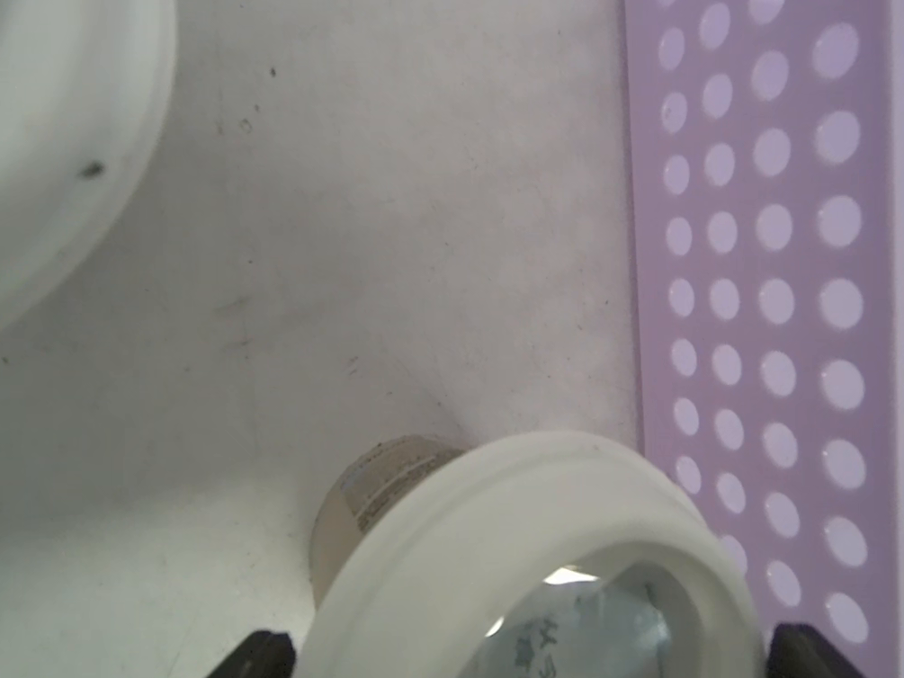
Q: which way to nudge the arm for the basket located at (747, 190), left or right
A: right
Q: which way in the cam pic up or down so the jaws face the basket located at (747, 190)
A: up
Q: Moving forward 110 millimetres along where it's aimed, does the hand stay short of the basket located at (747, 190)? (yes/no)
A: no
